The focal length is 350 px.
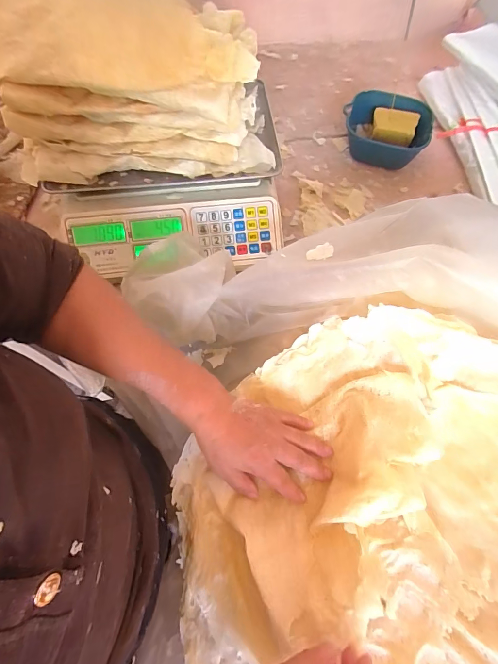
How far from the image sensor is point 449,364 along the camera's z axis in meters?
0.407

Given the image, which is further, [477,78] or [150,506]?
[477,78]

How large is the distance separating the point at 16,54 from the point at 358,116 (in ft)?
1.750

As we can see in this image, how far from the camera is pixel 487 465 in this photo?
0.393 meters

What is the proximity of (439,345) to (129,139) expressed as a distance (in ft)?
1.579

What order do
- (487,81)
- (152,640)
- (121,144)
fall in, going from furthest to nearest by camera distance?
(487,81)
(121,144)
(152,640)

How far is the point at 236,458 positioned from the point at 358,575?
0.507 ft

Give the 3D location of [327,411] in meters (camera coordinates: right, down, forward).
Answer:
(0.095, 0.095, 0.405)

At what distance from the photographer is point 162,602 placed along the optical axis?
0.399 metres

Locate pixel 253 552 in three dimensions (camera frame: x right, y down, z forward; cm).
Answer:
(0.5, 21.4, 33.2)

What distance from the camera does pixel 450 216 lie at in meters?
0.390

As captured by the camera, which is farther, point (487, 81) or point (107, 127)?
point (487, 81)

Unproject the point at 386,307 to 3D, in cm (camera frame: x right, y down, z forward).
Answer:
(16.8, -3.0, 41.4)

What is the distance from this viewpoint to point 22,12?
0.421m

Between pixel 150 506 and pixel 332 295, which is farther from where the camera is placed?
pixel 332 295

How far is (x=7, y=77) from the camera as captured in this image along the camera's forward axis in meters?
0.419

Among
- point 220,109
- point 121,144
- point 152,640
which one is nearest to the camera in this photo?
point 152,640

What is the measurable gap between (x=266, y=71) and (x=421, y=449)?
0.819m

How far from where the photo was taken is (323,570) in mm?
334

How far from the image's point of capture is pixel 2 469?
0.172 metres

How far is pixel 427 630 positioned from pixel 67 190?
67.0cm

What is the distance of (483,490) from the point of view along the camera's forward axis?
0.387 meters

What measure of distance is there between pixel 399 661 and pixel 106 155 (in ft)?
2.187
